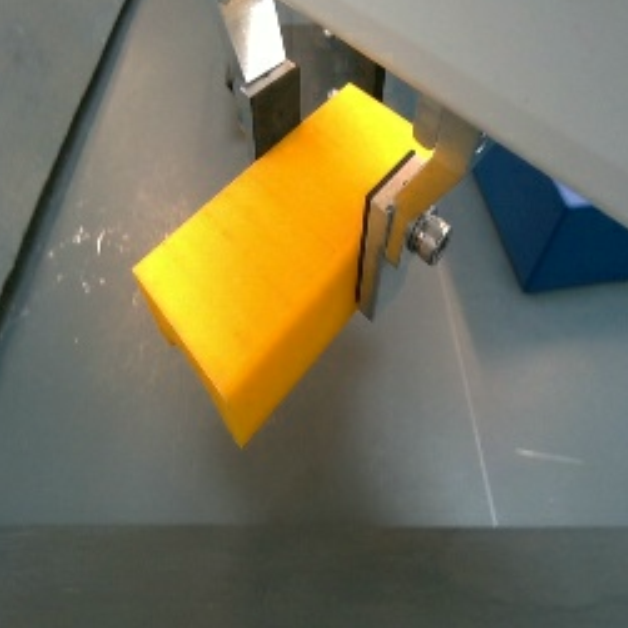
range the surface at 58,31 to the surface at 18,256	15.6 cm.
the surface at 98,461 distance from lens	17.8 cm.
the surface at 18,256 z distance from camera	23.0 cm.
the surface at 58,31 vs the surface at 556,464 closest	The surface at 556,464.
